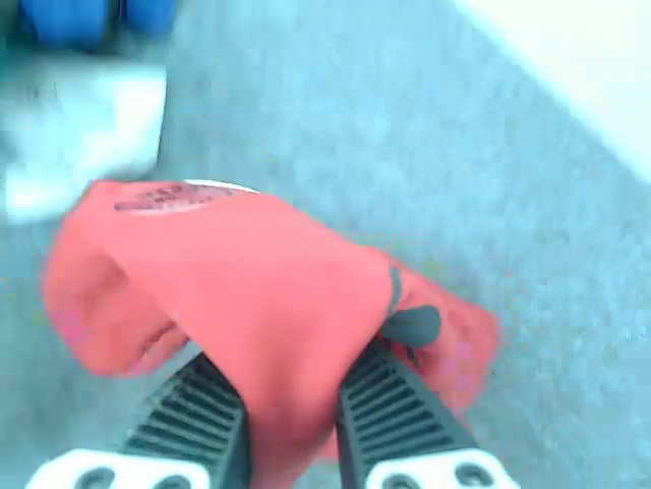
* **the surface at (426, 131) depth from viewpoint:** 14.2in
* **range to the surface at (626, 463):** 13.0in
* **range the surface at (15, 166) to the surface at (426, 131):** 11.2in
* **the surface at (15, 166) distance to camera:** 11.3in
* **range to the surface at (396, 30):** 14.8in
